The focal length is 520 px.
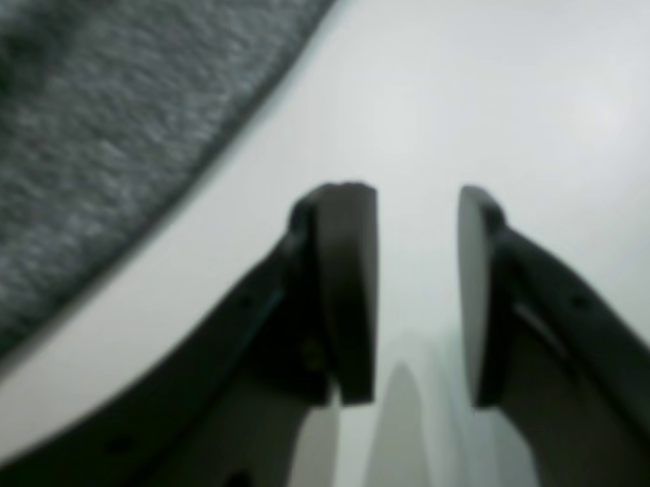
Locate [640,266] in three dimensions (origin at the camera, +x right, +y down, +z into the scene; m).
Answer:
(0.101, 0.007, 0.153)

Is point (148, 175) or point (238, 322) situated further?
point (148, 175)

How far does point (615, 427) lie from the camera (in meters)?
0.055

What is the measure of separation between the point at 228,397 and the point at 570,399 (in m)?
0.045

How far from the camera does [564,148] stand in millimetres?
167

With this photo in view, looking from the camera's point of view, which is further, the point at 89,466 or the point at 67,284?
the point at 67,284

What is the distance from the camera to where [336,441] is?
0.133m

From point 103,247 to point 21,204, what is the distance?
0.91 inches

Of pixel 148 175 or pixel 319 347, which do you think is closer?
pixel 319 347

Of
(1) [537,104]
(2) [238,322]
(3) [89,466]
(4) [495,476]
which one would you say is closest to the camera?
(3) [89,466]

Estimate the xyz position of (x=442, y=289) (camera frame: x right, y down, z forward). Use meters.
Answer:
(0.034, 0.013, 0.148)

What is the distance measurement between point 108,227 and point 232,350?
3.64 inches

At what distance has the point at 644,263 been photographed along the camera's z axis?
153 millimetres

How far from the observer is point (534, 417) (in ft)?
0.260

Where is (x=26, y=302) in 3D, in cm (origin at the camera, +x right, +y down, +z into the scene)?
(-7.3, 1.5, 14.4)

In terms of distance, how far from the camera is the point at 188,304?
0.475 ft

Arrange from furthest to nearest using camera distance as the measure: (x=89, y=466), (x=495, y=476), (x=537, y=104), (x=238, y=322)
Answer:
(x=537, y=104), (x=495, y=476), (x=238, y=322), (x=89, y=466)

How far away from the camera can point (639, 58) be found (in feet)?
0.601

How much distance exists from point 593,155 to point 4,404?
0.182m

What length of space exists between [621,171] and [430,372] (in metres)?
0.098

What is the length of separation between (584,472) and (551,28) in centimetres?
17.2

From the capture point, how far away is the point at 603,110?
0.174m

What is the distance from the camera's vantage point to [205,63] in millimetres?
169
